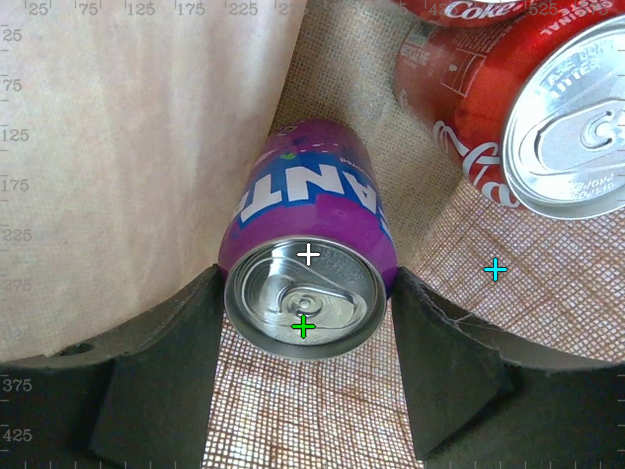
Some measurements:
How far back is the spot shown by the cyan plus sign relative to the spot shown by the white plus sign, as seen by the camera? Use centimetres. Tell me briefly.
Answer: Looks like 7.4 cm.
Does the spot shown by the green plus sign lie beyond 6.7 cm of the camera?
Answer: yes
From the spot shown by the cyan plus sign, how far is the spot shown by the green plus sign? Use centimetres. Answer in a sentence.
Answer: It's about 11.3 cm.
